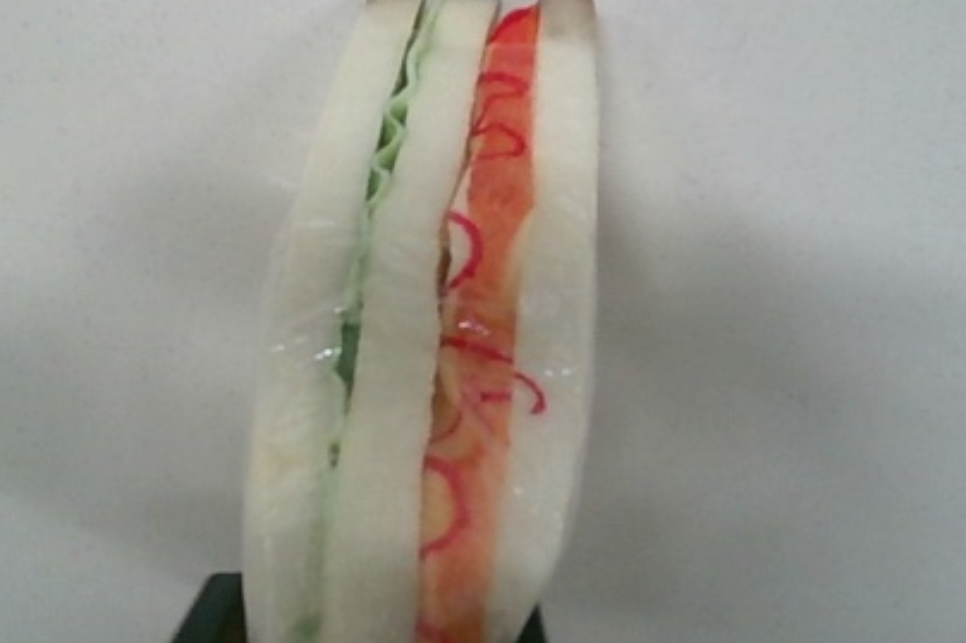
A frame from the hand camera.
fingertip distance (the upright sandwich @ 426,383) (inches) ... 2.0
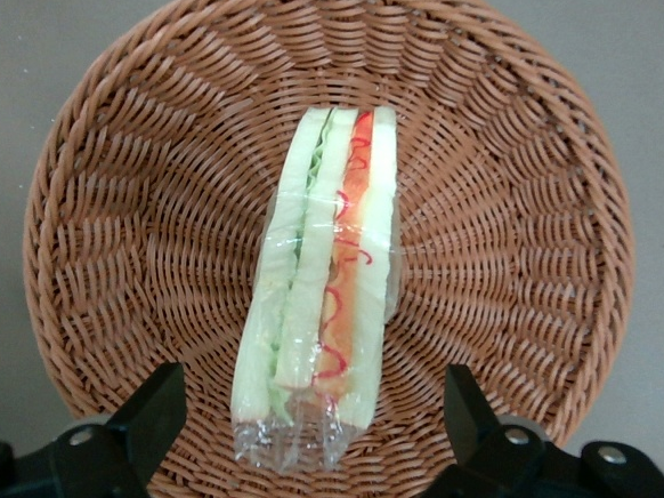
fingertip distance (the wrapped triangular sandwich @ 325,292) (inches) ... 1.2
